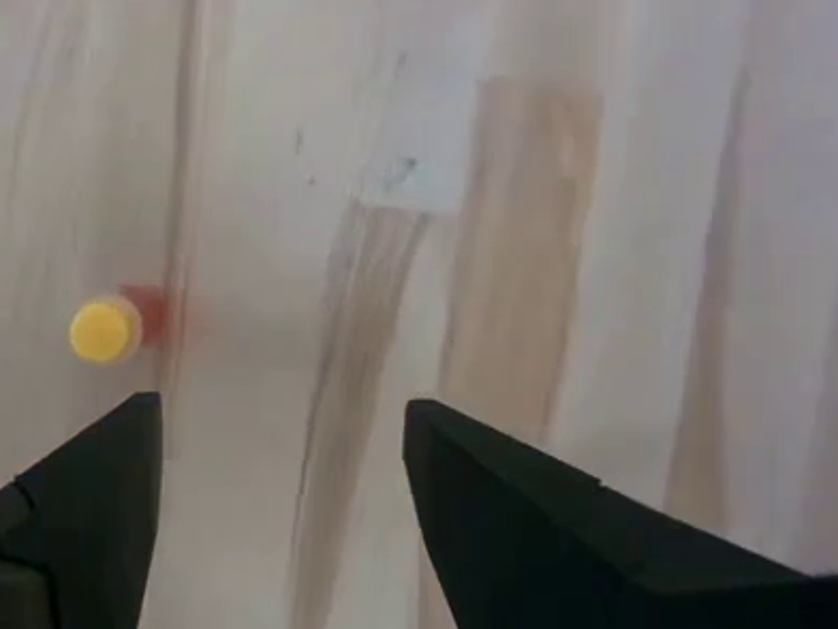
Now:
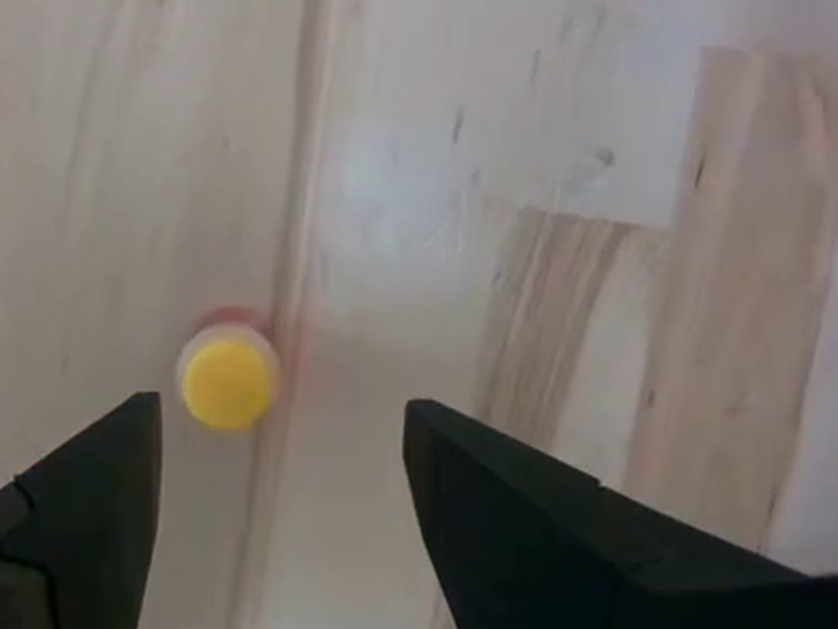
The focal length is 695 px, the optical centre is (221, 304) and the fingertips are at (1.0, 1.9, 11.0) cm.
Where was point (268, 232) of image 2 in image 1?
[158, 227]
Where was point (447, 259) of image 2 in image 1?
[295, 243]
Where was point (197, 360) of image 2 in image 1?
[82, 314]
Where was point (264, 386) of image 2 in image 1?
[124, 327]
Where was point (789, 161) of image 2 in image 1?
[548, 163]
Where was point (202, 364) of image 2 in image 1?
[85, 317]
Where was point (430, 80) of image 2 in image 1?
[276, 108]
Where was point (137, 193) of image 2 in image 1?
[60, 202]
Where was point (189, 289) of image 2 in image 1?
[101, 272]
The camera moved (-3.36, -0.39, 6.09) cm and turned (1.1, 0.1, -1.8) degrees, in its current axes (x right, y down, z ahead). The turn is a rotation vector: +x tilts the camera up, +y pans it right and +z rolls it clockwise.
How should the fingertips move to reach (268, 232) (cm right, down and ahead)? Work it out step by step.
In image 1: (158, 227)
Lens distortion: small
Without the rotation = (158, 227) rotated by (-1.1, -0.1, 1.8) degrees = (159, 239)
Disparity in x = 159 - 268 = -109 px
Pixels from centre = 159 - 221 = -62 px
Depth = (focal length * move right - pixels from centre * move ahead) / disparity = (695 * (-3.36) - (-62) * 6.09) / (-109) = (-2335.2 - (-377.58)) / (-109) = -1957.62 / (-109) = 18.0 cm
Right of the camera = (x - centre x) * depth / focal length = (268 - 221) * 18.0 / 695 = 1.2 cm
Down from the camera = (y - centre y) * depth / focal length = (232 - 304) * 18.0 / 695 = -1.9 cm
From the fingertips = (right, down, depth) - fingertips = (1.2, -1.9, 18.0) - (1.0, 1.9, 11.0) = (0.2, -3.8, 7.0) cm
Between the fingers? no
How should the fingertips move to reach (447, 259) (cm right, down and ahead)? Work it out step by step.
In image 1: (295, 243)
Lens distortion: small
Without the rotation = (295, 243) rotated by (-1.1, -0.1, 1.8) degrees = (295, 259)
Disparity in x = 295 - 447 = -152 px
Pixels from centre = 295 - 221 = 74 px
Depth = (focal length * move right - pixels from centre * move ahead) / disparity = (695 * (-3.36) - 74 * 6.09) / (-152) = (-2335.2 - 450.66) / (-152) = -2785.86 / (-152) = 18.3 cm
Right of the camera = (x - centre x) * depth / focal length = (447 - 221) * 18.3 / 695 = 6.0 cm
Down from the camera = (y - centre y) * depth / focal length = (259 - 304) * 18.3 / 695 = -1.2 cm
From the fingertips = (right, down, depth) - fingertips = (6.0, -1.2, 18.3) - (1.0, 1.9, 11.0) = (5.0, -3.1, 7.3) cm
Between the fingers? no
